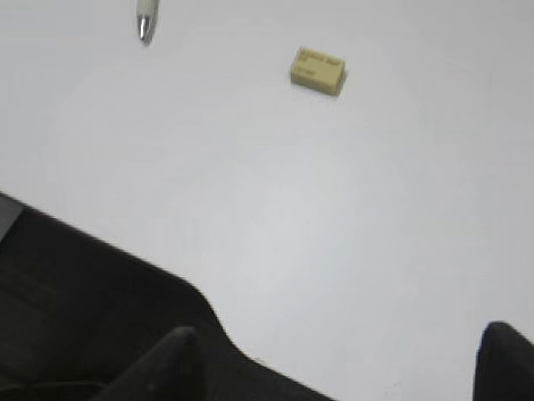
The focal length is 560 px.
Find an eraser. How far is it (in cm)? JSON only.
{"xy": [317, 70], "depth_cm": 35.9}
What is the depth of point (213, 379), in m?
1.053
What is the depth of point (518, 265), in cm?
33.0
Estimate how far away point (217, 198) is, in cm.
34.1
